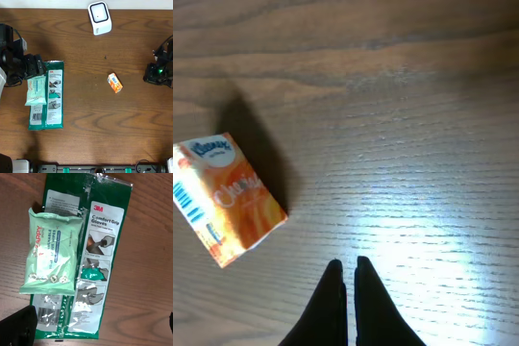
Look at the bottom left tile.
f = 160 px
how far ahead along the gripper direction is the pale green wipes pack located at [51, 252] About 14.1 centimeters.
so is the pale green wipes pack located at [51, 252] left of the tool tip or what Yes.
